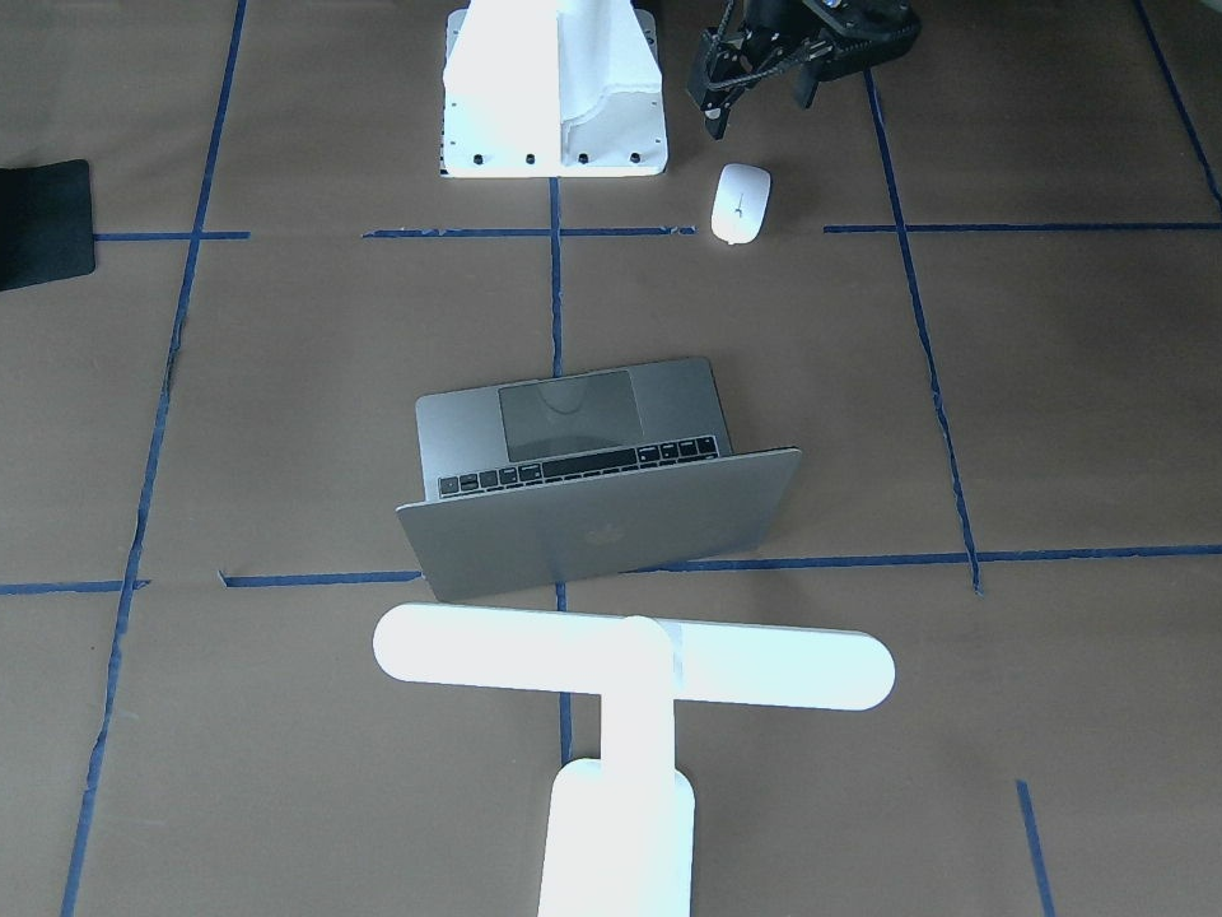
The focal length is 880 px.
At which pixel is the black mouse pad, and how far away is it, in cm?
(24, 224), 96.8 cm
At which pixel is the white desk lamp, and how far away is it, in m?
(619, 823), 0.423 m
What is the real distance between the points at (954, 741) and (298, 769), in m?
0.575
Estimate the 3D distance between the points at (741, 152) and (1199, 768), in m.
0.795
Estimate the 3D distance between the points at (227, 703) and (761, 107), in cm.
89.1
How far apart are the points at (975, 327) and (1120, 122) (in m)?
0.395
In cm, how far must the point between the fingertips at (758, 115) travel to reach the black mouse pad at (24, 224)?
80.2
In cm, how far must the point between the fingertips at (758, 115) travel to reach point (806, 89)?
4.7
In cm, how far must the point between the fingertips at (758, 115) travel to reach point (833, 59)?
18.0
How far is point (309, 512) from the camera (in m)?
0.849
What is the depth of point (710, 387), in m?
0.916
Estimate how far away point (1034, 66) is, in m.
1.138
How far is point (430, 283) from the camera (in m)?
0.964
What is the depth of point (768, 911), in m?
0.724
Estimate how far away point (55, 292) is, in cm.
93.7
